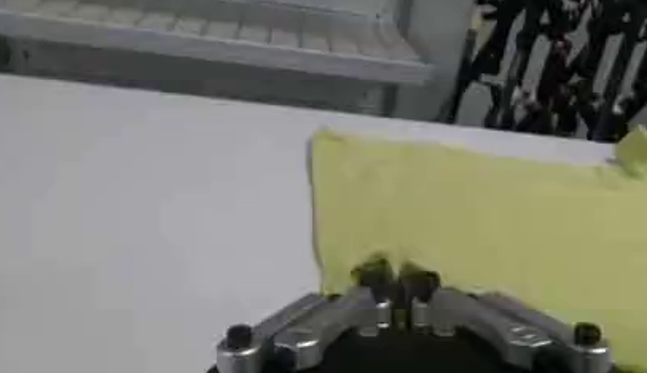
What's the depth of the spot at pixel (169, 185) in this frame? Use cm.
34.4 cm.
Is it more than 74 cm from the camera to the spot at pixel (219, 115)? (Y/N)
N.
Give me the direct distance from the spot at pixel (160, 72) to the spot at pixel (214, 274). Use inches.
42.4 in.
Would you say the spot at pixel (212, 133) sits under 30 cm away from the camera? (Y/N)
N.
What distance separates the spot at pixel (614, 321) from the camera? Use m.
0.277 m.
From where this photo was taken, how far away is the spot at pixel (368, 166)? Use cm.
40.4 cm.
